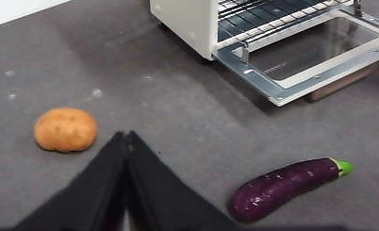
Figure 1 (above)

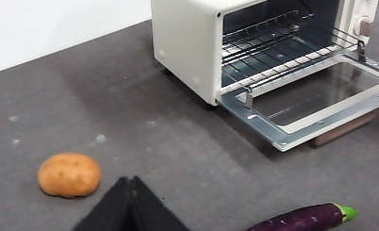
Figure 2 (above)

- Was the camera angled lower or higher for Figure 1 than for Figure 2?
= lower
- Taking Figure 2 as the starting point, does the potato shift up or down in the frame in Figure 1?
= up
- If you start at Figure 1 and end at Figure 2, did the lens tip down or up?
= up
